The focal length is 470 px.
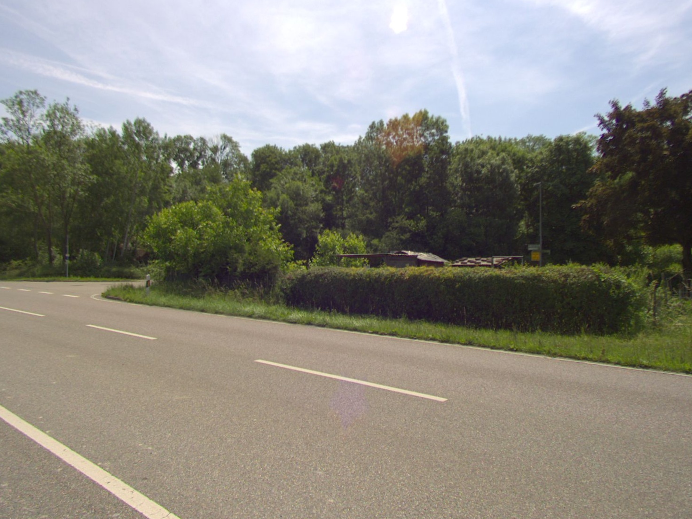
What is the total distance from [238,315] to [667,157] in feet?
88.7

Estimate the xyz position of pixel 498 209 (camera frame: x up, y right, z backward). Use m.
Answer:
(6.07, 18.97, -59.81)

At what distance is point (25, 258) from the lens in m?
45.0

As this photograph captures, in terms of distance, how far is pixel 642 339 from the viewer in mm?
9516

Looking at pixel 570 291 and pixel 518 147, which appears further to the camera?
pixel 518 147

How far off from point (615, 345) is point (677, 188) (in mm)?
24243

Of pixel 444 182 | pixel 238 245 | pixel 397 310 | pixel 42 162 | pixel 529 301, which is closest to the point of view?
pixel 529 301

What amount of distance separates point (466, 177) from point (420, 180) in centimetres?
580

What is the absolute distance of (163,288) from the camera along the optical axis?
791 inches

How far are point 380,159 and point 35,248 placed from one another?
1713 inches

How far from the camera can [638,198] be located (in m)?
28.8

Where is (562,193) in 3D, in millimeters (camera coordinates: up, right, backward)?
(6623, 22209, -49595)

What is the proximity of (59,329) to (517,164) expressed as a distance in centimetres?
5473

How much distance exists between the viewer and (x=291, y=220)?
2182 inches

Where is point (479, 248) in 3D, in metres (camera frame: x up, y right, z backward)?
(1.15, 13.93, -50.11)

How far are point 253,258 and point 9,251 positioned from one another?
3880cm

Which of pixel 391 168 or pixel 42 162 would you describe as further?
pixel 391 168

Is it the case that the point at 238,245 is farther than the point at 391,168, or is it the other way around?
the point at 391,168

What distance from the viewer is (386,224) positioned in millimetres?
58789

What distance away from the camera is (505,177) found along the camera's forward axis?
165 feet

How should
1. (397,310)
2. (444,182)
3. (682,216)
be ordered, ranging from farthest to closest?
(444,182) → (682,216) → (397,310)

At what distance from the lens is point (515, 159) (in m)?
54.8

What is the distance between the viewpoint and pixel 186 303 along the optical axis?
15.4 meters
